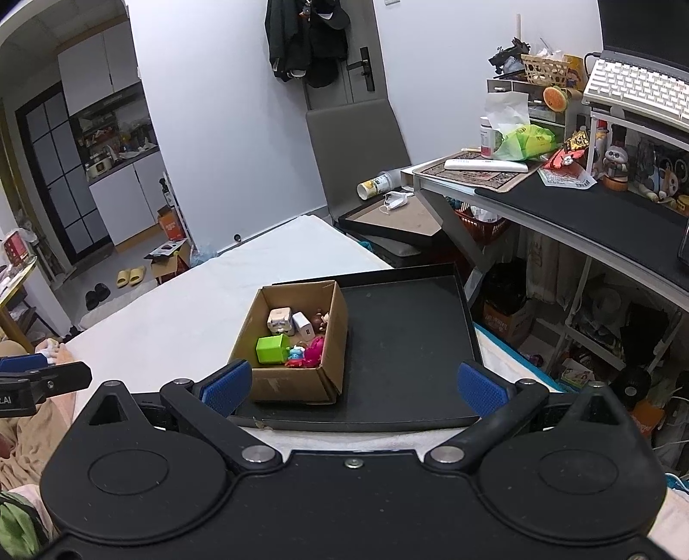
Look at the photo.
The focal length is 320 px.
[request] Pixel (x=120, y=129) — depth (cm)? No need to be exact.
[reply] 224 centimetres from the camera.
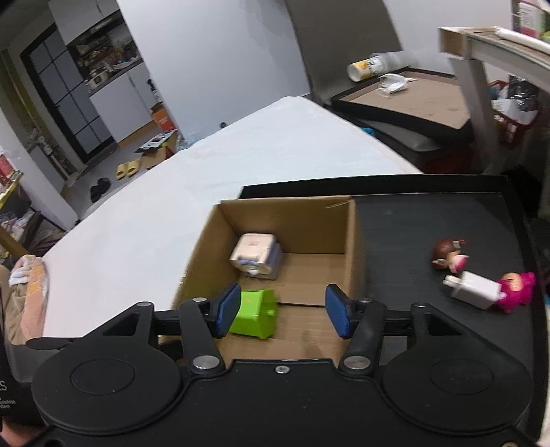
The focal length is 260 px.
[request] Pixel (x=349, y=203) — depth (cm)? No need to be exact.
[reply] 23 centimetres from the camera.
